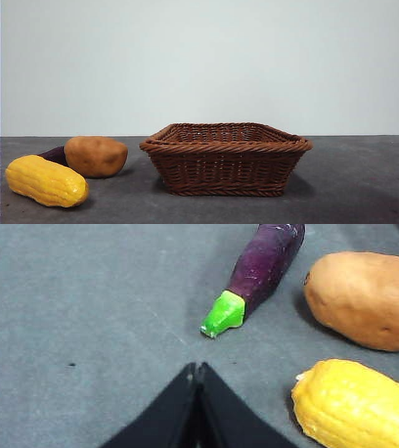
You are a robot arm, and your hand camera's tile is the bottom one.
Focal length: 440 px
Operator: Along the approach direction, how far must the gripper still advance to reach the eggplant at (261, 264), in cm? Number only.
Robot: 19.1
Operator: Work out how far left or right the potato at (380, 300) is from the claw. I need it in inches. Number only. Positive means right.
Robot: 4.4
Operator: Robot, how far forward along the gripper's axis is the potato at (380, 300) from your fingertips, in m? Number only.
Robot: 0.136
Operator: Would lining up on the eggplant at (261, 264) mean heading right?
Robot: yes
